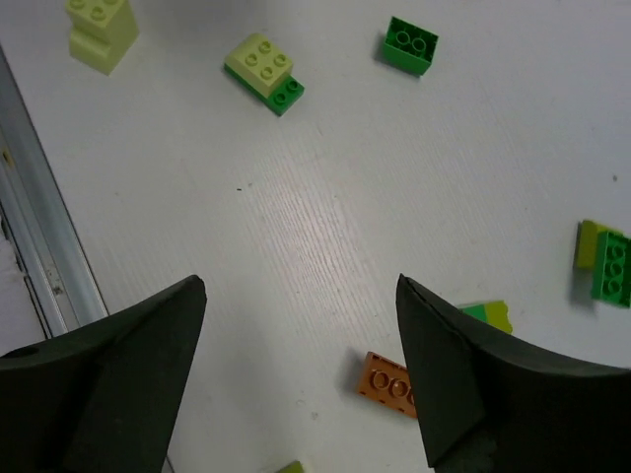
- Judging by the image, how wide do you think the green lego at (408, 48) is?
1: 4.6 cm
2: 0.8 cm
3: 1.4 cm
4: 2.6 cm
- 1: 4.6 cm
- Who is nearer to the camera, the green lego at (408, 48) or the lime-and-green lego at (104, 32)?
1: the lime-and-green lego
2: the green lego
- 1: the lime-and-green lego
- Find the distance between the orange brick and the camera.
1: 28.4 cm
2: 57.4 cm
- 1: 28.4 cm
